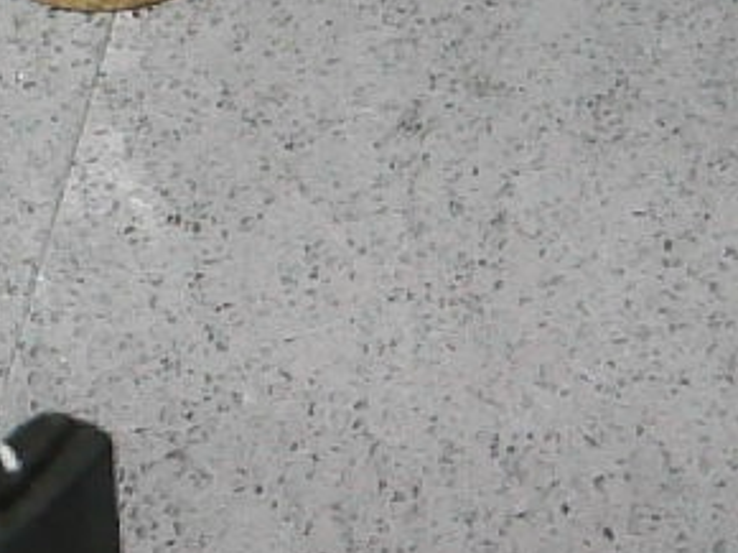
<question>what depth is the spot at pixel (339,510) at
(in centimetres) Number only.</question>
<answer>27.8</answer>
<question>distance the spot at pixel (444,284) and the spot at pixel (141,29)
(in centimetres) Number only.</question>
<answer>11.2</answer>
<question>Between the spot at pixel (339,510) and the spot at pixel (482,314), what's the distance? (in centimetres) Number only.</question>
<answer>5.6</answer>
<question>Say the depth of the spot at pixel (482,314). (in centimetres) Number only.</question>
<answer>29.7</answer>
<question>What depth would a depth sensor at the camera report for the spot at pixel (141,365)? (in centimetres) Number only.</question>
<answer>29.6</answer>
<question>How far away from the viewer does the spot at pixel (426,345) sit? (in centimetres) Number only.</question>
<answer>29.4</answer>
